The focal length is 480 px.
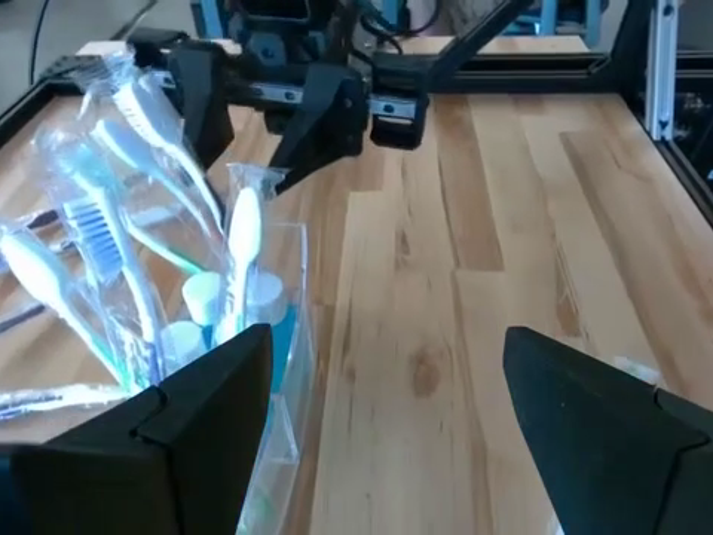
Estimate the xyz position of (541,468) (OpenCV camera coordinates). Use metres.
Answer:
(0.035, 0.039, 0.092)

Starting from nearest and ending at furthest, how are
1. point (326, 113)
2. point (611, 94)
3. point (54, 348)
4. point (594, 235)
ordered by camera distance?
1. point (326, 113)
2. point (54, 348)
3. point (594, 235)
4. point (611, 94)

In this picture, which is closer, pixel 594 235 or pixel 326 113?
pixel 326 113

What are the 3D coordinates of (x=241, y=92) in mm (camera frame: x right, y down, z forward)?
(-70, -105, 288)

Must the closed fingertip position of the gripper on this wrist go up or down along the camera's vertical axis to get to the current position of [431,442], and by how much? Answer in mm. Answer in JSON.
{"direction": "down", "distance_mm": 84}

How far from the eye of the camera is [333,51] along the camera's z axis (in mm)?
280

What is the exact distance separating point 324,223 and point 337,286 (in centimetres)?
7.7

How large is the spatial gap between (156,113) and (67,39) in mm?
3524

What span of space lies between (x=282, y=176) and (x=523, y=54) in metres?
0.520

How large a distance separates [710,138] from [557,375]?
2.258 ft

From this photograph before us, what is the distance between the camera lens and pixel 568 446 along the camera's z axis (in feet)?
0.270

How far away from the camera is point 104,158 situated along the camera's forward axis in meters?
0.224

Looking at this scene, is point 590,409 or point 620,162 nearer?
point 590,409

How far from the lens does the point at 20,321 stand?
13.83 inches

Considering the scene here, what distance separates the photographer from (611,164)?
485 millimetres

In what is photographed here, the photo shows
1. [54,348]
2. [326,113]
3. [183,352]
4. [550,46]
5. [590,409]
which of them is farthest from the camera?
[550,46]

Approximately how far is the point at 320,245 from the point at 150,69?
0.609 ft

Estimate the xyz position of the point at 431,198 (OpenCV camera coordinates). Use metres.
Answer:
(0.070, -0.065, 0.454)

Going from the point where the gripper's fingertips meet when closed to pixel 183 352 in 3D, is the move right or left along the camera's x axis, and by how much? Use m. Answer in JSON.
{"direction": "left", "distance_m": 0.088}

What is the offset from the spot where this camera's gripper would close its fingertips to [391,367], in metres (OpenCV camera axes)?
(0.016, 0.048, 0.215)

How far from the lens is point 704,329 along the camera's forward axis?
34.0 centimetres

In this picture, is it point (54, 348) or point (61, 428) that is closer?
point (61, 428)

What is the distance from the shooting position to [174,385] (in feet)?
0.242

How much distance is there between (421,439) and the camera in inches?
11.34

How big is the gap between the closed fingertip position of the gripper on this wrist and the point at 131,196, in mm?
180

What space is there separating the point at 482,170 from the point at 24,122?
548 millimetres

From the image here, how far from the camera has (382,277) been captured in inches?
15.10
